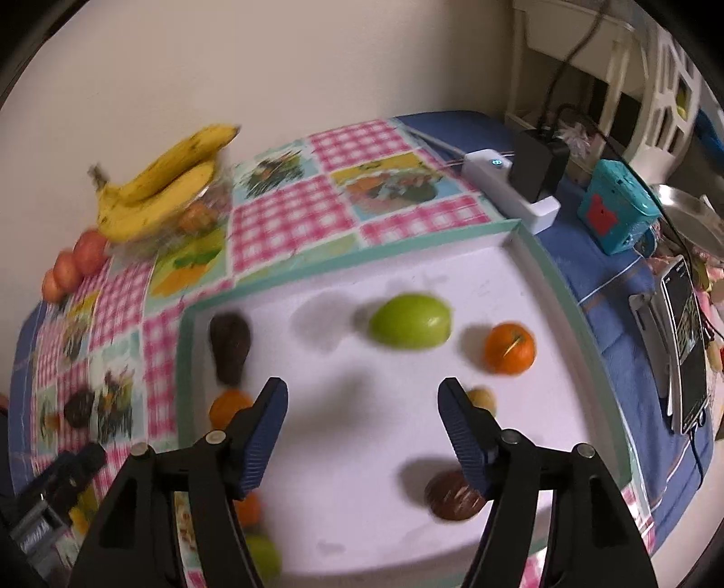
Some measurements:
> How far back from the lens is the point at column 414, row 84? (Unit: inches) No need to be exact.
Depth: 13 in.
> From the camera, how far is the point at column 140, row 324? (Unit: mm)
The camera is 227 mm from the point at column 140, row 324.
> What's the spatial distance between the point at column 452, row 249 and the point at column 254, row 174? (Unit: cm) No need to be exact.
approx 29 cm
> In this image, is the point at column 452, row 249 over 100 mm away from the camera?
Yes
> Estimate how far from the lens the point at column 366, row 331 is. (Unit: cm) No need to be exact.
Maybe 20 cm.
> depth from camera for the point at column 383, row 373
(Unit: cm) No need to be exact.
I'd say 18 cm.
